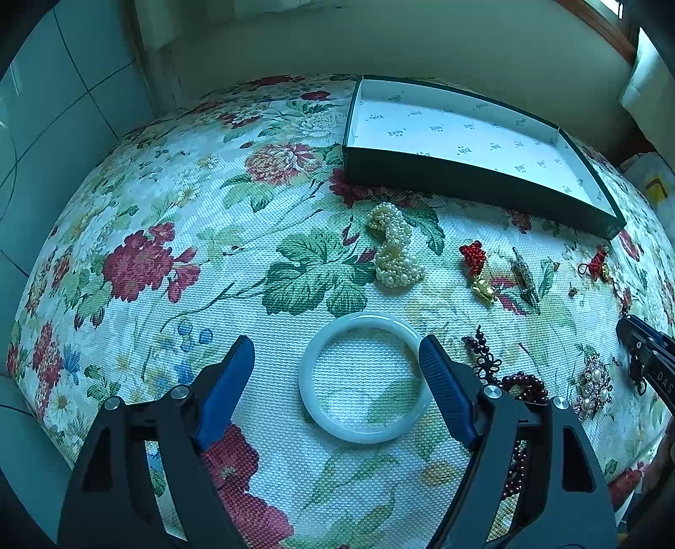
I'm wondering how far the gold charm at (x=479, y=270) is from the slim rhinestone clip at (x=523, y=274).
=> 0.039 meters.
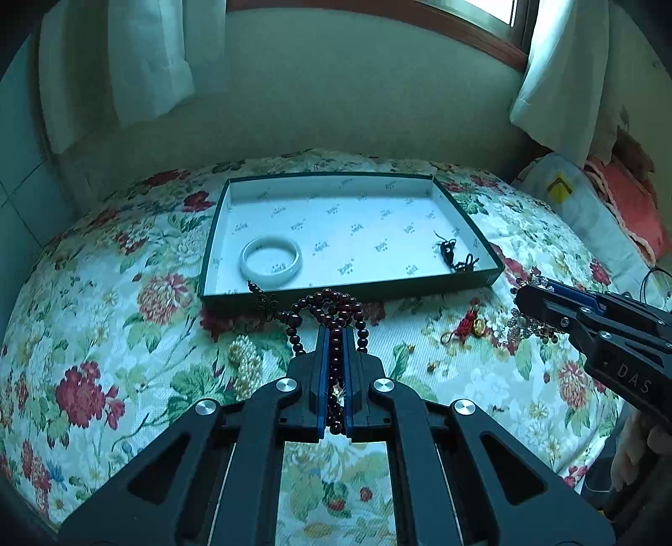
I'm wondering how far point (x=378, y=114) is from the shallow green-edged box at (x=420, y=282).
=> 0.482 meters.
